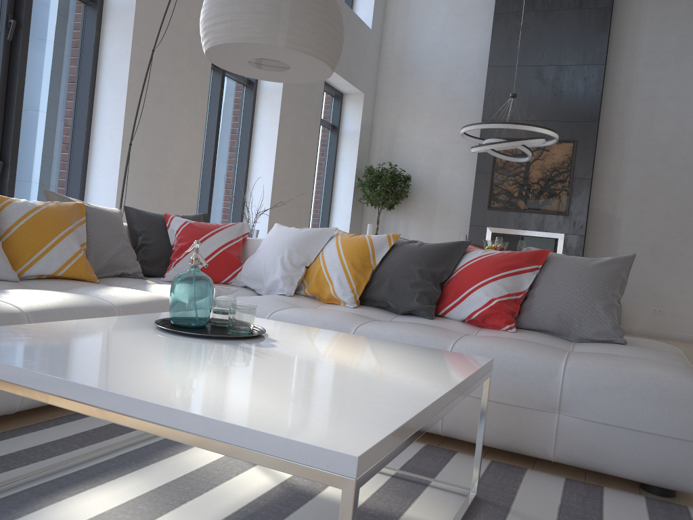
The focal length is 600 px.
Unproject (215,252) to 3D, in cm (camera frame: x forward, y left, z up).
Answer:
(351, 77, 4)

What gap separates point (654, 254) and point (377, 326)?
6.46m

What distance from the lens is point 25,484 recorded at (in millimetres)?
1611

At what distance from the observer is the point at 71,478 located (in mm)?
1679

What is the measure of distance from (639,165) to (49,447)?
779 centimetres

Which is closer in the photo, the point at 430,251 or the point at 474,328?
the point at 474,328

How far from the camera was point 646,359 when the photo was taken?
2.30m

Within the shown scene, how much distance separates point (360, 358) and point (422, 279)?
140cm

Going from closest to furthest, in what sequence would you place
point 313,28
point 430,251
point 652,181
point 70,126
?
point 313,28
point 430,251
point 70,126
point 652,181

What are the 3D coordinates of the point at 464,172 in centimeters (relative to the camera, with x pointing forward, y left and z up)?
(871, -171, 127)

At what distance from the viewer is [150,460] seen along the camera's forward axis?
6.11 ft

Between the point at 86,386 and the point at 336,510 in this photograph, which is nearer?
the point at 86,386

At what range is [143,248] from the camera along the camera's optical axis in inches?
140

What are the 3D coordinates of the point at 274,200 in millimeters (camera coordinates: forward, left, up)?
(6901, 829, 681)

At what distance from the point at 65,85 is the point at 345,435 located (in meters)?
4.68

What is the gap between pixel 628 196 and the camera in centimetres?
784

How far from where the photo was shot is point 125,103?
4.71 m

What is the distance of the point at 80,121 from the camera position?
4824mm

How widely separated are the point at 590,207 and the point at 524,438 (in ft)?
21.5

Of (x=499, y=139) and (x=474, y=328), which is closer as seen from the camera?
(x=474, y=328)

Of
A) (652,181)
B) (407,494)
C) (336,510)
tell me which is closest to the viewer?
(336,510)

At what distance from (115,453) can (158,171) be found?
11.9ft

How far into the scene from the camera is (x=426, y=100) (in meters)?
8.97
